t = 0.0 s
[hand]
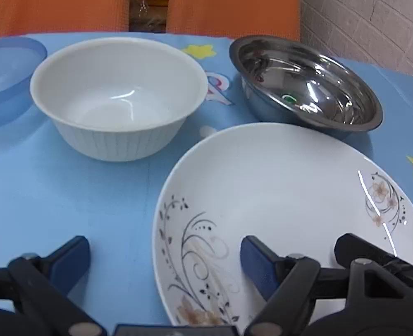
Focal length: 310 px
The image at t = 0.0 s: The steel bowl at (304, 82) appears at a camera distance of 27.7 centimeters.
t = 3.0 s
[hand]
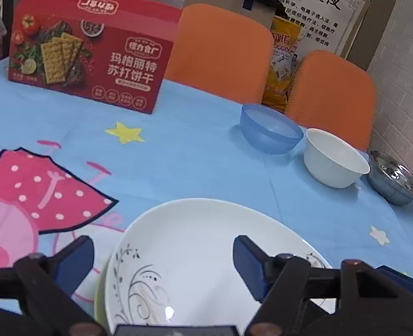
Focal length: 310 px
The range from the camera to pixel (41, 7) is 32.3 centimeters.
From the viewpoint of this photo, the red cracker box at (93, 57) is 36.5 centimeters away.
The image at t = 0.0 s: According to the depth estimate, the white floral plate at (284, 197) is 19.9 centimeters from the camera.
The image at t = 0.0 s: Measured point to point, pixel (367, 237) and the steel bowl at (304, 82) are 15.7 centimeters apart.
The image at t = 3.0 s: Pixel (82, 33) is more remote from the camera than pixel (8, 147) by 8.6 centimeters.
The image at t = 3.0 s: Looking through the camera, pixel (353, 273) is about 8.9 centimeters away.
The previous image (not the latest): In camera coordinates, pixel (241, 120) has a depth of 25.2 centimeters.
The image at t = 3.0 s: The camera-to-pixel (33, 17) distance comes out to 32.3 centimeters.
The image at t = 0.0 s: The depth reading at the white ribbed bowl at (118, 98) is 23.1 centimeters.
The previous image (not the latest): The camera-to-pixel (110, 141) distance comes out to 16.2 centimeters.
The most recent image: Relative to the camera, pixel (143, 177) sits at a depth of 30.0 centimeters.
